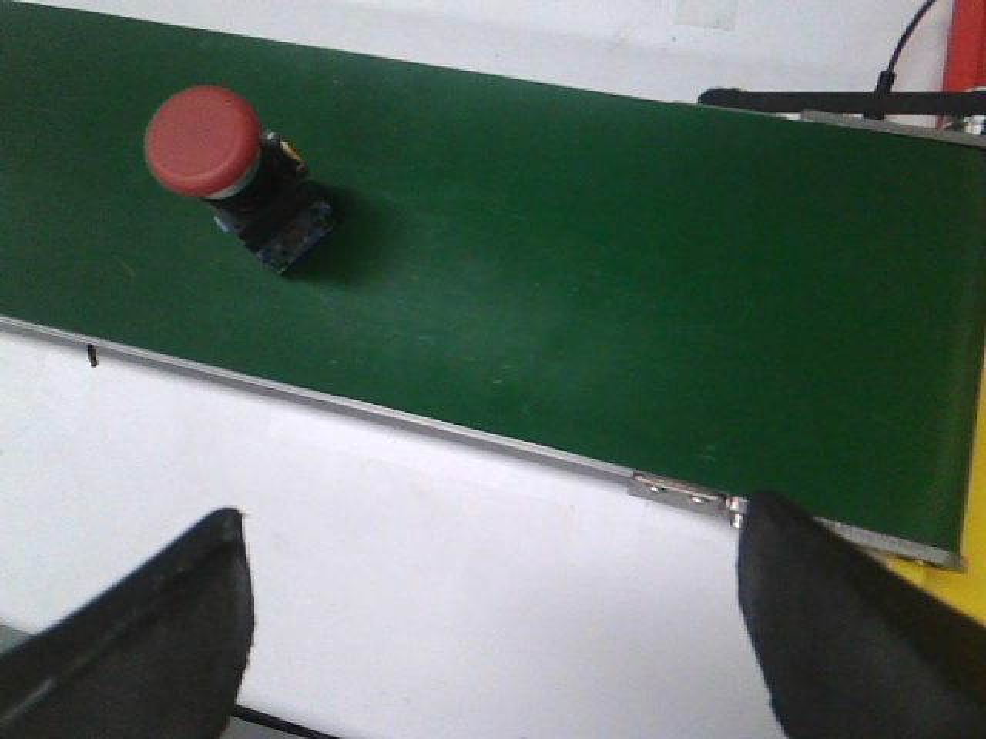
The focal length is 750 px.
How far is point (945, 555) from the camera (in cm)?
25.2
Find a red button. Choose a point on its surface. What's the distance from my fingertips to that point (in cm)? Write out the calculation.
Where the fingertips would meet: at (502, 558), depth ≈ 11.7 cm
Red button: at (204, 131), depth ≈ 24.3 cm
Ahead = object depth - fingertip depth = 24.3 - 11.7 = 12.6 cm
Right of the fingertips ≈ -9.5 cm
Down from the fingertips ≈ -10.3 cm
Total distance = sqrt(ahead^2 + right^2 + down^2) = sqrt(12.6^2 + (-9.5)^2 + (-10.3)^2) = 18.8 cm
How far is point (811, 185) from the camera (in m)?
0.288
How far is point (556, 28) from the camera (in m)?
0.395
